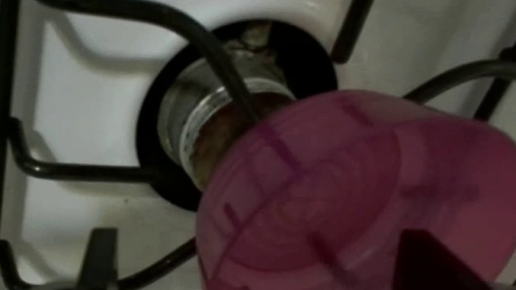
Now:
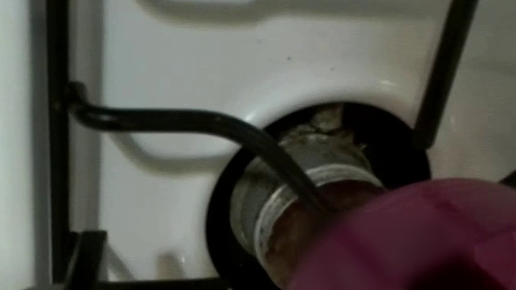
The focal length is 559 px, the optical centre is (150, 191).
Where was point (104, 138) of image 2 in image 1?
[47, 28]
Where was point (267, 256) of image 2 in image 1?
[191, 158]
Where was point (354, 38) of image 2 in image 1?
out of view
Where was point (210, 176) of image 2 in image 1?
[146, 78]
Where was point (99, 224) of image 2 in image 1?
[35, 115]
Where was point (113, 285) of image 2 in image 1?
[54, 166]
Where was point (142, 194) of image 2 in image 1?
[80, 90]
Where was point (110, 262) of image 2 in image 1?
[43, 155]
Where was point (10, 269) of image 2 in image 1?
out of view
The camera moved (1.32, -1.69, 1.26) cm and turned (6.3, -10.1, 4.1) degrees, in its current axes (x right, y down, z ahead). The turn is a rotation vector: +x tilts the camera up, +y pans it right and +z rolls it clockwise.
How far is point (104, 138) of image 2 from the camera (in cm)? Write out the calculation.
Match in image 1: (47, 28)
Lens distortion: small
With the camera's turn undone = (47, 28) rotated by (-6.3, 10.1, -4.1) degrees = (139, 99)
Disparity in y = 99 − 138 = -39 px
Pixels from centre = 99 − 191 = -92 px
Depth = (focal length × move down − pixels from centre × move ahead) / disparity = (559 × (-1.69) − (-92) × 1.26) / (-39) = (-944.71 − (-115.92)) / (-39) = -828.79 / (-39) = 21.3 cm
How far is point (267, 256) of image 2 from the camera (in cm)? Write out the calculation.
Match in image 1: (191, 158)
Lens distortion: small
With the camera's turn undone = (191, 158) rotated by (-6.3, 10.1, -4.1) degrees = (292, 213)
Disparity in y = 213 − 256 = -43 px
Pixels from centre = 213 − 191 = 22 px
Depth = (focal length × move down − pixels from centre × move ahead) / disparity = (559 × (-1.69) − 22 × 1.26) / (-43) = (-944.71 − 27.72) / (-43) = -972.43 / (-43) = 22.6 cm
